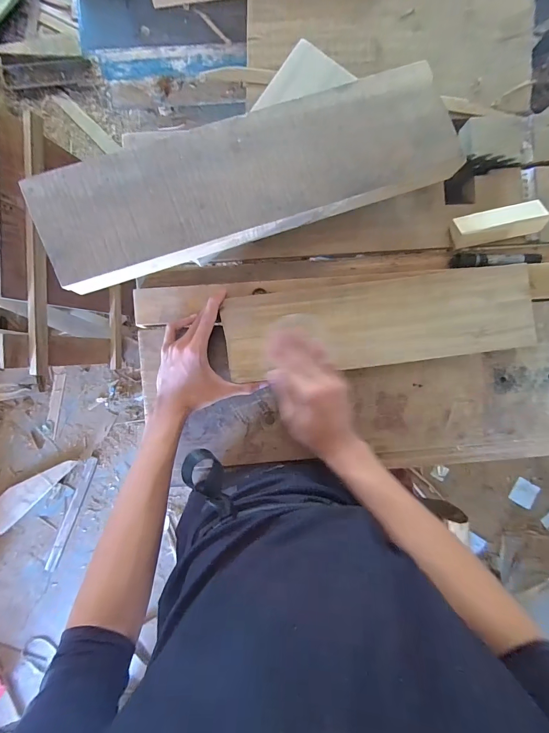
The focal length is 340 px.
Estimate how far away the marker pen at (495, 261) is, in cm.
50.4
